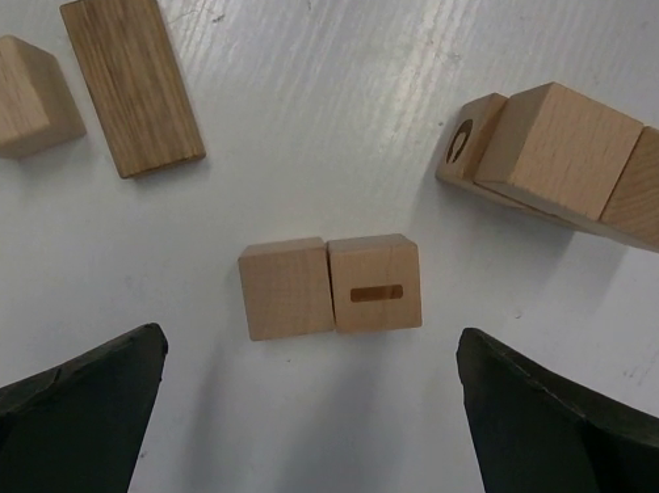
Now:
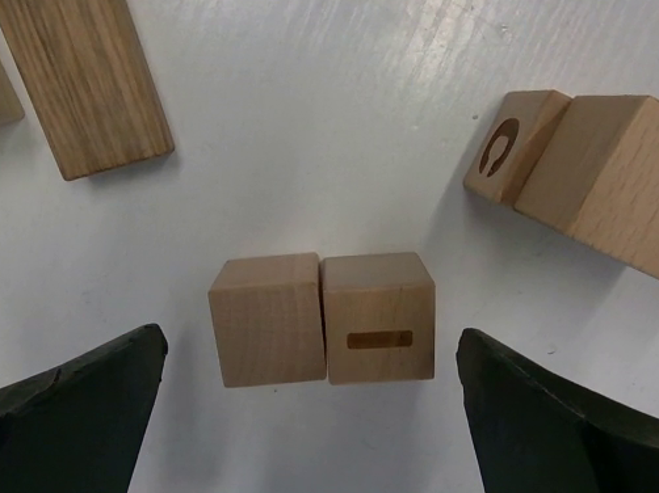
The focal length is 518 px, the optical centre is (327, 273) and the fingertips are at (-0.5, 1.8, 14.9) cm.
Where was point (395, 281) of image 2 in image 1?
[387, 244]
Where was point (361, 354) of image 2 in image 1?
[362, 306]
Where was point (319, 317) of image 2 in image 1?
[327, 277]
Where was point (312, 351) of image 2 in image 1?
[322, 305]
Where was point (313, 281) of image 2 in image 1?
[322, 247]
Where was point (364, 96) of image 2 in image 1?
[354, 110]
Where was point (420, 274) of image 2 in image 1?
[406, 241]
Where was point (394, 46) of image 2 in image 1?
[375, 72]
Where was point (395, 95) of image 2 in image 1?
[378, 108]
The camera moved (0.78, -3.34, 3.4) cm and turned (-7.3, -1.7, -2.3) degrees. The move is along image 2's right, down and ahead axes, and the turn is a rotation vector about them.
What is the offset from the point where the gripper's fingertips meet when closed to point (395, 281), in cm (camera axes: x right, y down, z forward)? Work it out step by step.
Same point in image 1: (387, 244)
Lens distortion: small
With the camera's turn undone = (387, 244) rotated by (7.3, 1.7, 2.3) degrees = (406, 180)
Disparity in y = 180 − 281 = -101 px
Pixels from centre = 180 − 273 = -93 px
Depth = (focal length × move down − pixels from centre × move ahead) / disparity = (518 × (-3.34) − (-93) × 3.4) / (-101) = (-1730.12 − (-316.2)) / (-101) = -1413.92 / (-101) = 14.0 cm
Right of the camera = (x − centre x) × depth / focal length = (395 − 327) × 14.0 / 518 = 1.8 cm
Down from the camera = (y − centre y) × depth / focal length = (281 − 273) × 14.0 / 518 = 0.2 cm
From the fingertips = (right, down, depth) − fingertips = (1.8, 0.2, 14.0) − (-0.5, 1.8, 14.9) = (2.3, -1.6, -0.9) cm
Between the fingers? maybe
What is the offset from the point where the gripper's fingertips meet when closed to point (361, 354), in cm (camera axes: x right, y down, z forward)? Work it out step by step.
Same point in image 1: (362, 306)
Lens distortion: small
With the camera's turn undone = (362, 306) rotated by (7.3, 1.7, 2.3) degrees = (377, 242)
Disparity in y = 242 − 354 = -112 px
Pixels from centre = 242 − 273 = -31 px
Depth = (focal length × move down − pixels from centre × move ahead) / disparity = (518 × (-3.34) − (-31) × 3.4) / (-112) = (-1730.12 − (-105.4)) / (-112) = -1624.72 / (-112) = 14.5 cm
Right of the camera = (x − centre x) × depth / focal length = (361 − 327) × 14.5 / 518 = 1.0 cm
Down from the camera = (y − centre y) × depth / focal length = (354 − 273) × 14.5 / 518 = 2.3 cm
From the fingertips = (right, down, depth) − fingertips = (1.0, 2.3, 14.5) − (-0.5, 1.8, 14.9) = (1.5, 0.5, -0.4) cm
Between the fingers? yes
